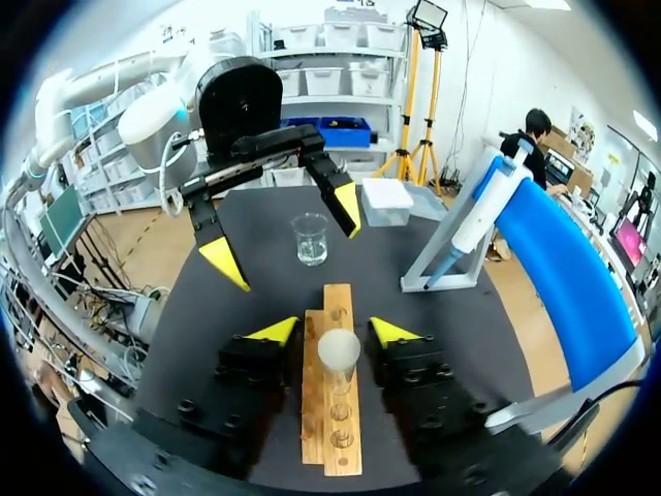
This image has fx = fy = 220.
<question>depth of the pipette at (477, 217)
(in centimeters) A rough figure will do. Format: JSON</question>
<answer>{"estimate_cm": 19}</answer>
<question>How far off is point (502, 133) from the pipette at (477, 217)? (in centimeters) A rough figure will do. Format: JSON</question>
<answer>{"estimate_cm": 230}</answer>
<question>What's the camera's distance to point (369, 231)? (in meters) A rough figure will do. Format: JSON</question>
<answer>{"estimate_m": 0.50}</answer>
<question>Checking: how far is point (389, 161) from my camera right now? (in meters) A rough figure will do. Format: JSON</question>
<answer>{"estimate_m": 1.67}</answer>
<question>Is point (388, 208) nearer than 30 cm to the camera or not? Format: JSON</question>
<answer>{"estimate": false}</answer>
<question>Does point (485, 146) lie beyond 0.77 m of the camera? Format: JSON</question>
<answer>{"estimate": true}</answer>
